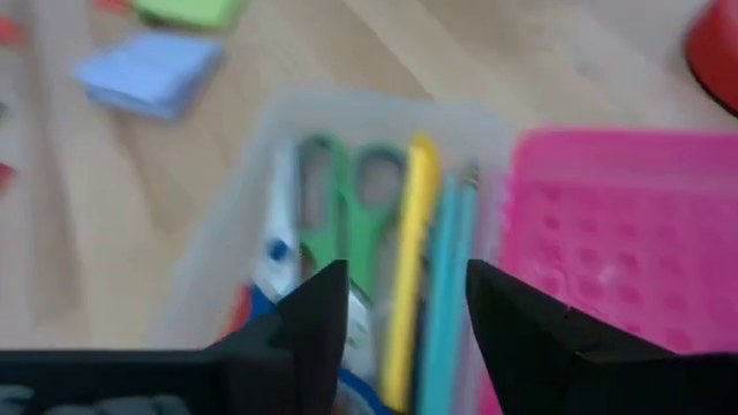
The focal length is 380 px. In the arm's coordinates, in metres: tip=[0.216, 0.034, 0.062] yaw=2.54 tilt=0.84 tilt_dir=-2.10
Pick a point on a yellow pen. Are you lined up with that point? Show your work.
Yellow pen: at (406, 264)
Going straight down, the gripper lands at: (407, 318)
Gap right in the picture ~ 0.000 m
Gap up in the picture ~ 0.024 m
Picture right, in the arm's axes = (cos(yaw), sin(yaw)) = (cos(2.54), sin(2.54)) = (-0.824, 0.566)
Picture up, in the arm's axes = (-sin(yaw), cos(yaw)) = (-0.566, -0.824)
Move = gap right * picture right + gap up * picture up = 0.000 * (-0.824, 0.566) + 0.024 * (-0.566, -0.824) = (-0.014, -0.020) m
New position = tip + move = (0.216, 0.034) + (-0.014, -0.020) = (0.202, 0.014) m
Length of the move = sqrt((-0.014)**2 + (-0.020)**2) = 0.024 m
Lined up (within 0.02 m)? 0.024 >= 0.02, so no
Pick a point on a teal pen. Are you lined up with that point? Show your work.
Teal pen: at (447, 277)
Going straight down, the gripper lands at: (407, 318)
Gap right in the picture ~ 0.020 m
Gap up in the picture ~ 0.017 m
Picture right, in the arm's axes = (cos(yaw), sin(yaw)) = (cos(2.54), sin(2.54)) = (-0.824, 0.566)
Picture up, in the arm's axes = (-sin(yaw), cos(yaw)) = (-0.566, -0.824)
Move = gap right * picture right + gap up * picture up = 0.020 * (-0.824, 0.566) + 0.017 * (-0.566, -0.824) = (-0.026, -0.003) m
New position = tip + move = (0.216, 0.034) + (-0.026, -0.003) = (0.190, 0.031) m
Length of the move = sqrt((-0.026)**2 + (-0.003)**2) = 0.026 m
Lined up (within 0.02 m)? 0.026 >= 0.02, so no
